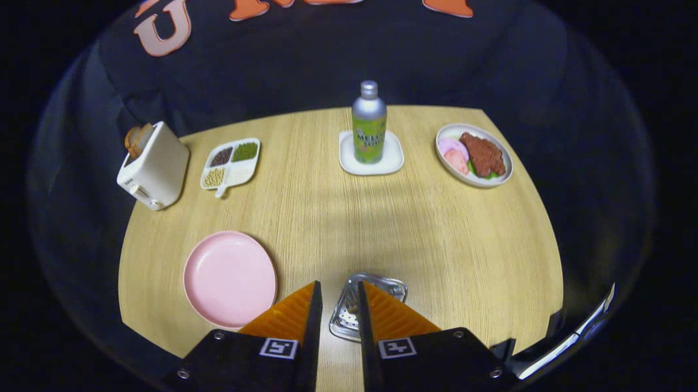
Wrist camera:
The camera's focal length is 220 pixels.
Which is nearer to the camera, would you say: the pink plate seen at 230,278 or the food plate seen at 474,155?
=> the pink plate
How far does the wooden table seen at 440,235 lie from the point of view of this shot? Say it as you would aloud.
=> three hundred fifty-one millimetres
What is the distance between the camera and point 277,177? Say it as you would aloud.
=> four hundred fifty-six millimetres
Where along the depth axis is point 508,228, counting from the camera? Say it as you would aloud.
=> three hundred thirty-eight millimetres
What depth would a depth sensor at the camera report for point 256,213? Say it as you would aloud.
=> four hundred six millimetres
